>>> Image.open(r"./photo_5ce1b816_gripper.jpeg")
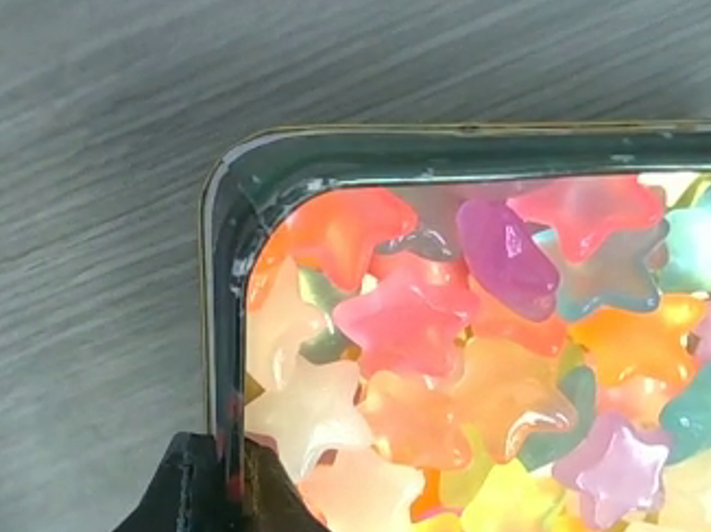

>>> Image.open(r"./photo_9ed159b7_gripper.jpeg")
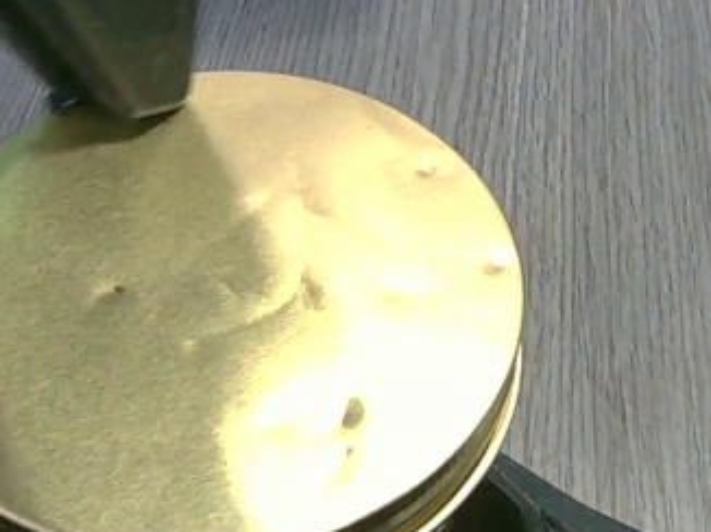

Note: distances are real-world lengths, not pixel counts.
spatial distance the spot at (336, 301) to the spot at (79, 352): 1.3 inches.
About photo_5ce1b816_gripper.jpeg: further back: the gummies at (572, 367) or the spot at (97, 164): The spot at (97, 164).
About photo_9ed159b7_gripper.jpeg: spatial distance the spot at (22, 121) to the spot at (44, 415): 5.8 inches.
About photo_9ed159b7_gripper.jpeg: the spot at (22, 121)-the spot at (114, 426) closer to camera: The spot at (114, 426).
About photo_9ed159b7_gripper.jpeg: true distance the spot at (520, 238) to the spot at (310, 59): 3.1 inches.
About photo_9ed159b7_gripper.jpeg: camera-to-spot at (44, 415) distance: 3.7 inches.
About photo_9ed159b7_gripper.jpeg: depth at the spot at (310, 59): 9.4 inches.
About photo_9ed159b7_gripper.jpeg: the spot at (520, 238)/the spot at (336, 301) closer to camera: The spot at (336, 301).
